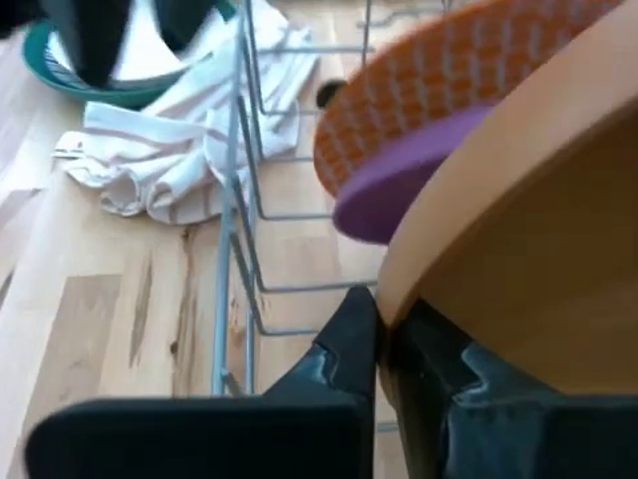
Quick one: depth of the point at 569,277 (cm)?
11.7 cm
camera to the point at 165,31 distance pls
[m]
0.128 m
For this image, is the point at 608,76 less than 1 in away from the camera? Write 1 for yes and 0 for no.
0
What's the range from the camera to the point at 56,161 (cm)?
44.0 cm
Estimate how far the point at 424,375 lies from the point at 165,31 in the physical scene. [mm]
120 mm
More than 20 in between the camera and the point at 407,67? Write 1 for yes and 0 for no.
0
